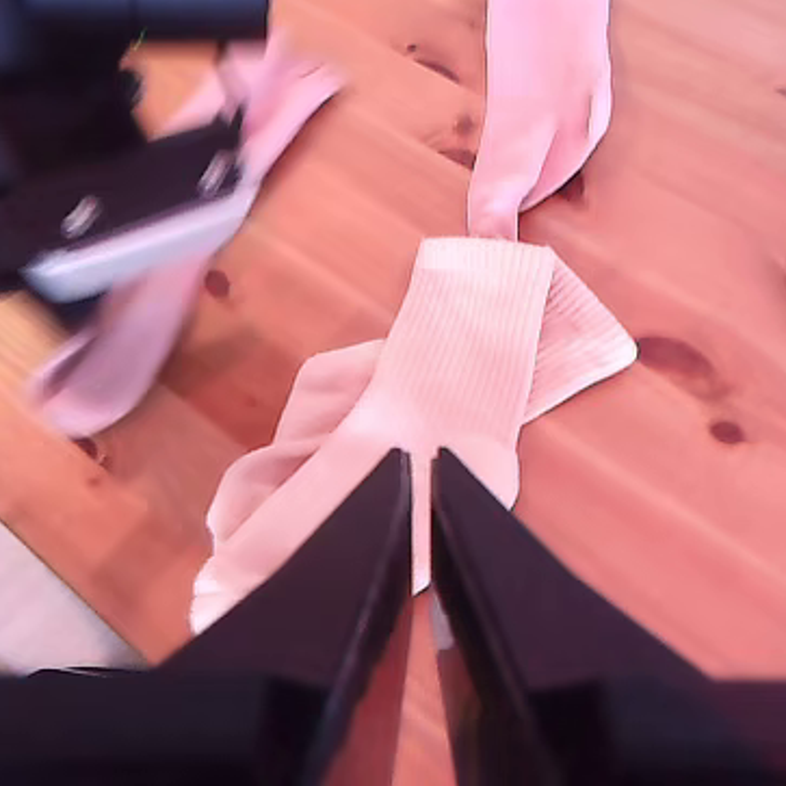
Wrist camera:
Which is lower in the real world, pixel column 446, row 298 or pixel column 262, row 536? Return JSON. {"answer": "pixel column 446, row 298"}
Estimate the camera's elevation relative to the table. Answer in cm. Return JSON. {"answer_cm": 39.4}
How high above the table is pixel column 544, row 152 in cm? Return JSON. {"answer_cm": 1.9}
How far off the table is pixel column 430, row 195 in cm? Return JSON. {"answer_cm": 0.0}
